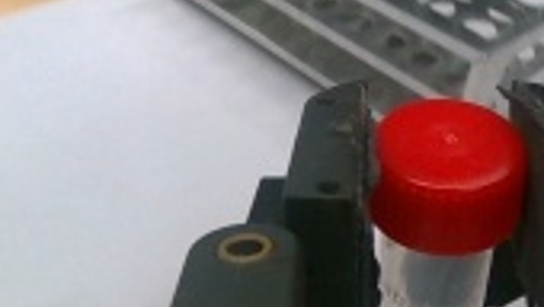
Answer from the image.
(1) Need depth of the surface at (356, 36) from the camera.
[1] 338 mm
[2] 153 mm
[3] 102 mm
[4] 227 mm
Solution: 1
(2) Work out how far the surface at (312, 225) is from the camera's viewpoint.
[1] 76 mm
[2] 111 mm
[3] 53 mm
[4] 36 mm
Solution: 1
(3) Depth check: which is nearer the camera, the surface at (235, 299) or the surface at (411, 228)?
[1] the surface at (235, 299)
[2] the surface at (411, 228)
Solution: 1
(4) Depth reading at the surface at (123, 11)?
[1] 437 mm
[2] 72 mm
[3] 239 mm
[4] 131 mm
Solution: 1
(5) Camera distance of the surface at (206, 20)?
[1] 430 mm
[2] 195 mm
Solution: 1
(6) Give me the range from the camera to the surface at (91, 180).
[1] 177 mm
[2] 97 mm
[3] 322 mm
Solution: 3
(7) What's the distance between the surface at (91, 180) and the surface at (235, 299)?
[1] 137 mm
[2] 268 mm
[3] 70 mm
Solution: 2
